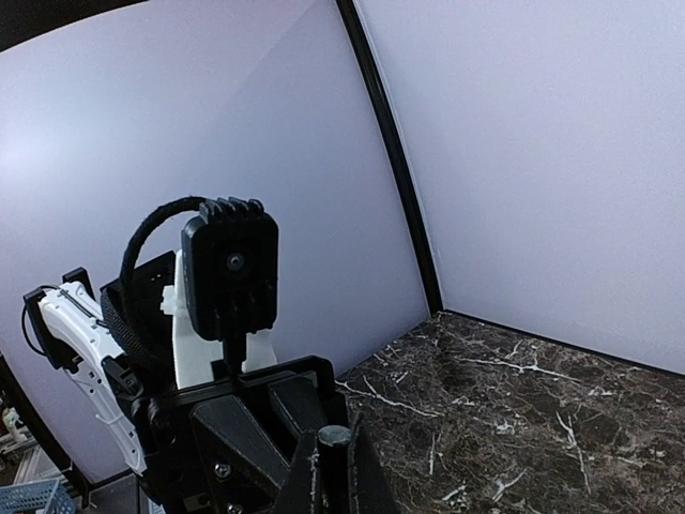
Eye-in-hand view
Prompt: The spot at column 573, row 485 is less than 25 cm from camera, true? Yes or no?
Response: No

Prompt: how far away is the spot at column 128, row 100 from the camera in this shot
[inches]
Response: 23.5 in

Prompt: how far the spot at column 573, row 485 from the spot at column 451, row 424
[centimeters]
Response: 24.3 cm

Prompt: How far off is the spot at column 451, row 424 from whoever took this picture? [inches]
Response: 22.2 in

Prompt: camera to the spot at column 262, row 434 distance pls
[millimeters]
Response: 120 mm

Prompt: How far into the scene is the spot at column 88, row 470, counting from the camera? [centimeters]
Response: 60.0 cm

